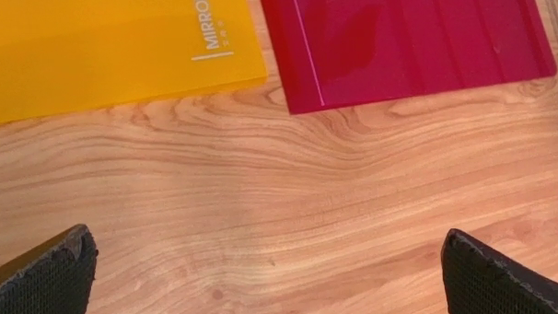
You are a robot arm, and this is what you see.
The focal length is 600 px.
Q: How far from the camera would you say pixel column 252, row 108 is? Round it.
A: roughly 32 cm
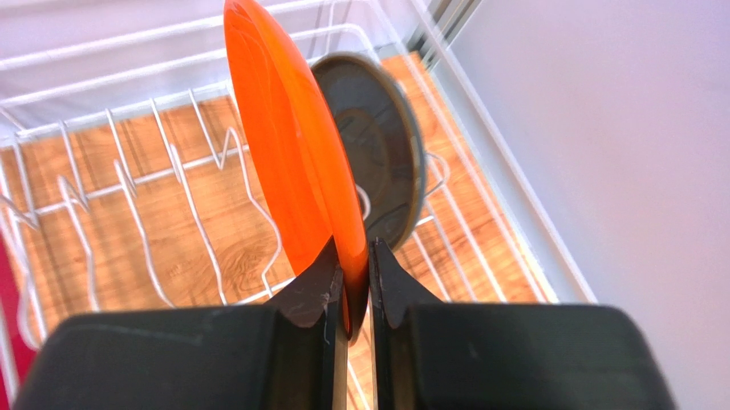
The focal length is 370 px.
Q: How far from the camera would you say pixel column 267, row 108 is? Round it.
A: roughly 18 cm
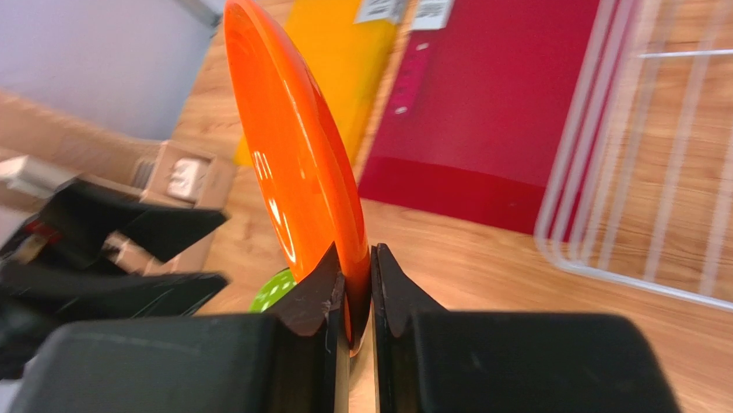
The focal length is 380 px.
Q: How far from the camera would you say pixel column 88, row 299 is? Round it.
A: roughly 22 cm
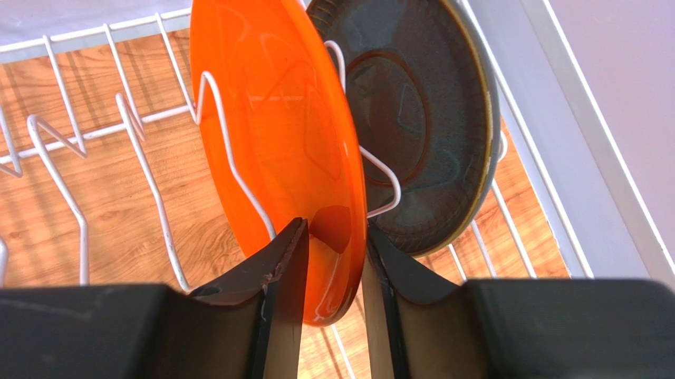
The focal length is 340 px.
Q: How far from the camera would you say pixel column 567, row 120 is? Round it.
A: roughly 28 cm
